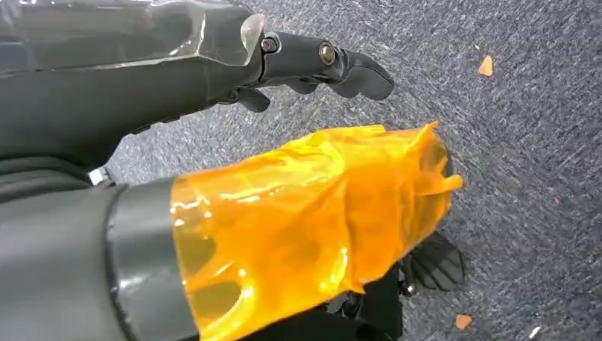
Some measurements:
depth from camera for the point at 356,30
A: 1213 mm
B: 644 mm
B
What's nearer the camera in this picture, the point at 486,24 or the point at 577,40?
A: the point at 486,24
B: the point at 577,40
B
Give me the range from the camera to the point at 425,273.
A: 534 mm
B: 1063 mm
A
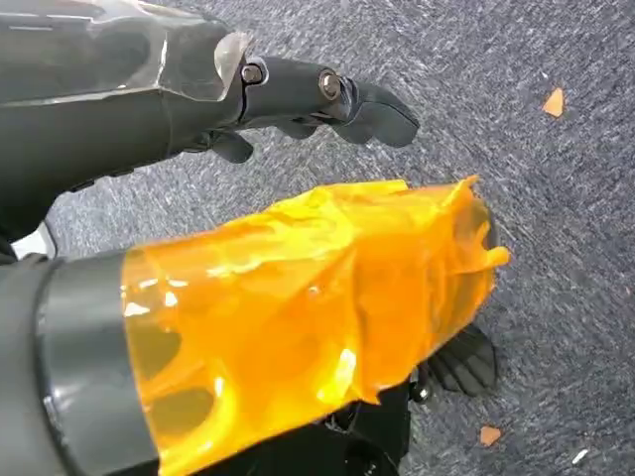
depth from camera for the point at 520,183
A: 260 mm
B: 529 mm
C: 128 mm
B
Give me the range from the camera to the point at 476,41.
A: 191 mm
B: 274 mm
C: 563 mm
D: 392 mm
C
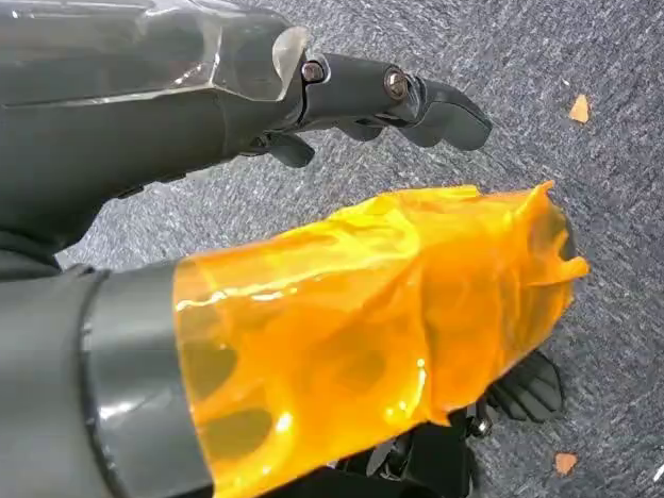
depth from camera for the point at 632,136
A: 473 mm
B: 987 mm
A
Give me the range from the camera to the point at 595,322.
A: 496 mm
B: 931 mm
A
